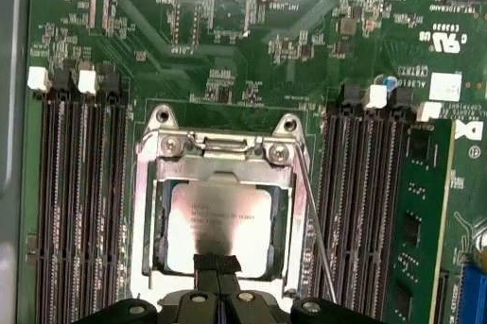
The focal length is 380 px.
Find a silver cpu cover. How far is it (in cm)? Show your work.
Pixel: (217, 192)
Edge pixels: (134, 202), (304, 212)
Size in pixels = √((304 − 134)² + (212 − 202)²) = 170 px
Physical size ≈ 7.6 cm
Distance from the camera = focal length × physical size / size in pixels = 380 × 7.6 / 170 = 17.0 cm
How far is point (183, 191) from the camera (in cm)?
15.9
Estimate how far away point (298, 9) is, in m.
0.161
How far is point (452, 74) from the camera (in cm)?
16.1
